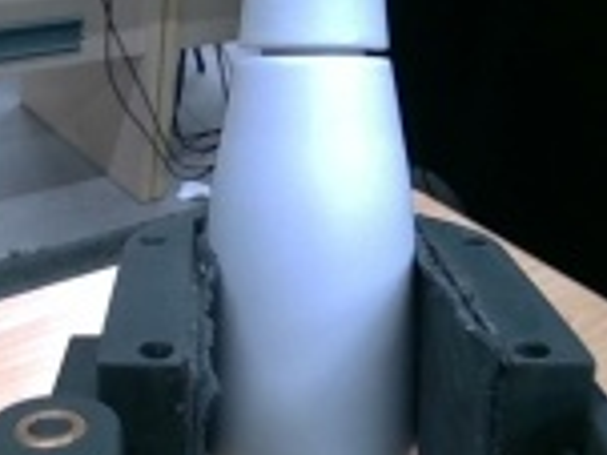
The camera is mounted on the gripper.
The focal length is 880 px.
depth at pixel [363, 312] ... 0.09 meters
farther one between pixel [34, 118] and pixel [134, 98] ... pixel [34, 118]
spatial distance pixel [34, 118] to pixel [291, 380] ... 2.12 meters
more distant: pixel [291, 380] or pixel [215, 126] ... pixel [215, 126]
distance from camera to pixel [114, 74] ... 1.67 meters
depth reading for pixel [86, 30] ... 1.54 meters
3D dist pixel [86, 30] to pixel [134, 98] ... 0.20 meters
